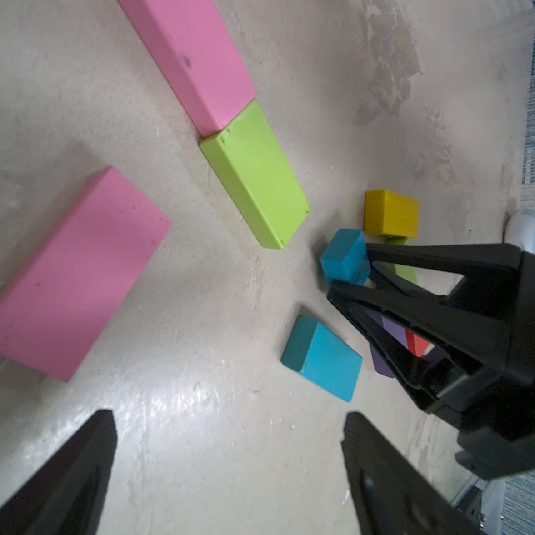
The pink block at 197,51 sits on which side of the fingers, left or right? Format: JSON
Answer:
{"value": "left"}
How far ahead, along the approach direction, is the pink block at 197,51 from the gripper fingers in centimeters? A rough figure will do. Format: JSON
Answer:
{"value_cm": 7}
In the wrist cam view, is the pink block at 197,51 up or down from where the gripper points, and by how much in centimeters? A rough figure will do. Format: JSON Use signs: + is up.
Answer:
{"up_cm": 10}
